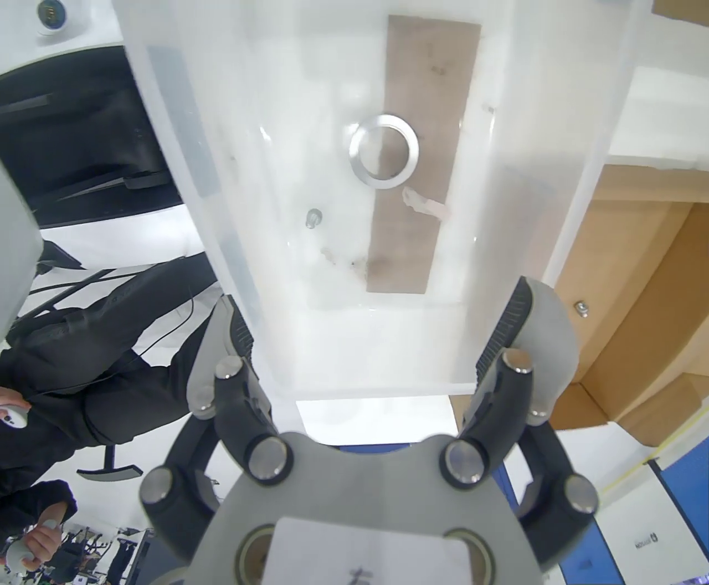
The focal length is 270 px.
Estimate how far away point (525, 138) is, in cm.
20.1
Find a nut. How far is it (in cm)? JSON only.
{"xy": [580, 308], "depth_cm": 29.6}
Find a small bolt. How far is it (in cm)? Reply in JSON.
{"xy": [313, 217], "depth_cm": 22.7}
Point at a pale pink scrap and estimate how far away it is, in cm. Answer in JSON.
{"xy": [424, 204], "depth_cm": 22.7}
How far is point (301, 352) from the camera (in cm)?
32.7
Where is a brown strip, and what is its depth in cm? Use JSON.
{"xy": [426, 72], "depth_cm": 17.4}
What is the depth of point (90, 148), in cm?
48.1
